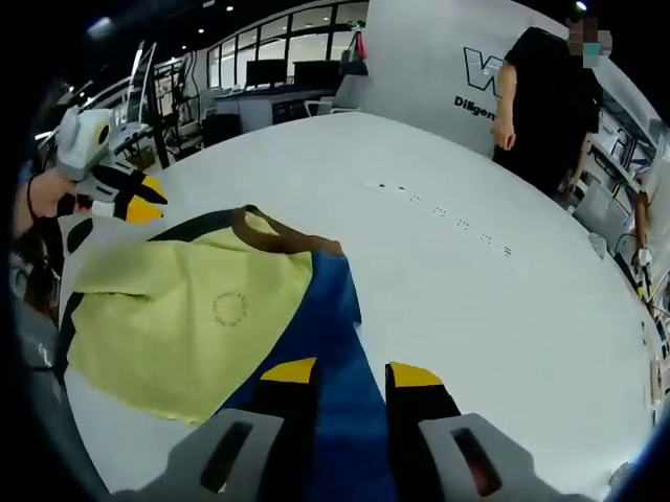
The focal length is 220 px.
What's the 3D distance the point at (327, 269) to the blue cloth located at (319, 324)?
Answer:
Roughly 52 mm.
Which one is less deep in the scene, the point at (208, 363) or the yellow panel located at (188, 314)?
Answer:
The point at (208, 363).
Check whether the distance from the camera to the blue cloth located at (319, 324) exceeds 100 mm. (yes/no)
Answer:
Yes.
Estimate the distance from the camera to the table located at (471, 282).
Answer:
Roughly 226 mm.
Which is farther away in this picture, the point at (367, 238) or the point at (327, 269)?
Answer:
The point at (367, 238).
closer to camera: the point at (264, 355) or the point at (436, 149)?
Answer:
The point at (264, 355).
